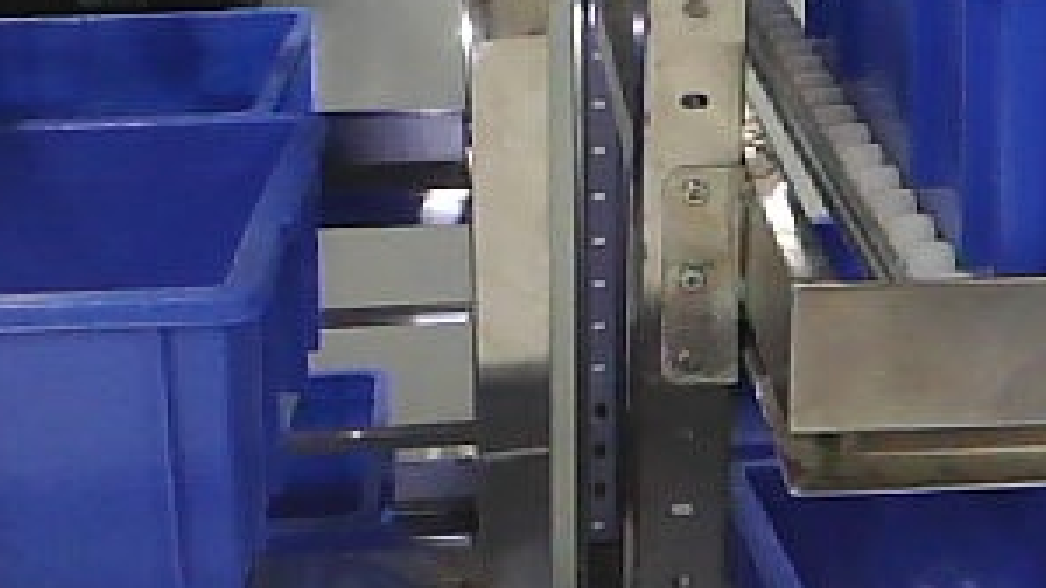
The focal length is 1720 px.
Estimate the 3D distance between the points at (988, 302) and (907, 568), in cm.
70.4
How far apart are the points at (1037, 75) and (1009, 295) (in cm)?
9.7
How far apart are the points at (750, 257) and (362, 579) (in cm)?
28.3
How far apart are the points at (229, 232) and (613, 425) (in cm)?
68.8
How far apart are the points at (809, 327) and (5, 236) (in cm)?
64.8
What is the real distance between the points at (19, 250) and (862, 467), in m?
0.64
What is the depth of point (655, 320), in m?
0.88
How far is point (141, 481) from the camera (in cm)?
85.4
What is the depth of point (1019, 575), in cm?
141.0
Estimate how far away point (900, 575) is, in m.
1.38
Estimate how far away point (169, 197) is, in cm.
114.7
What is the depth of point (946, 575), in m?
1.39
